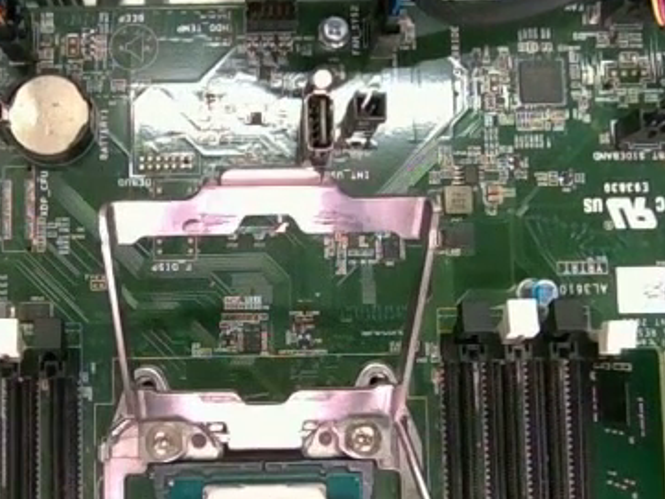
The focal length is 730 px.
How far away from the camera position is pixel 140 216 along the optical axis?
0.176 metres

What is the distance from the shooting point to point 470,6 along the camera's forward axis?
18.3cm

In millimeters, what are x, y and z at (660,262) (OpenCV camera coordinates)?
(80, 3, 192)

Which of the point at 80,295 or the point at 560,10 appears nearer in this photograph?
the point at 80,295

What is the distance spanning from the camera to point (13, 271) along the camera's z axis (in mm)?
170

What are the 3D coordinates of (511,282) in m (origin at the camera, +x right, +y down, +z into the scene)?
(0.043, 0.008, 0.186)

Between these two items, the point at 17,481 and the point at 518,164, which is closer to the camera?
the point at 17,481

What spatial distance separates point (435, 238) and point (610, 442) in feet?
0.197

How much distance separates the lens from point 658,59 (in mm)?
199

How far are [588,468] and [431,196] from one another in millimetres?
73

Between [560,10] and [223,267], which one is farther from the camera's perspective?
[560,10]

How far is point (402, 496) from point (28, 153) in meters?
0.122

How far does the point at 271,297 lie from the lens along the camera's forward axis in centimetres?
17.8

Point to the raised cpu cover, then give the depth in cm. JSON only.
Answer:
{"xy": [268, 207], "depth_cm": 18.0}

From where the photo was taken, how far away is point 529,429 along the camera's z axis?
17.8 cm

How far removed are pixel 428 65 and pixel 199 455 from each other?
0.111 meters

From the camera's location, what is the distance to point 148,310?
0.173m

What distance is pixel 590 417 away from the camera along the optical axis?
0.580 ft
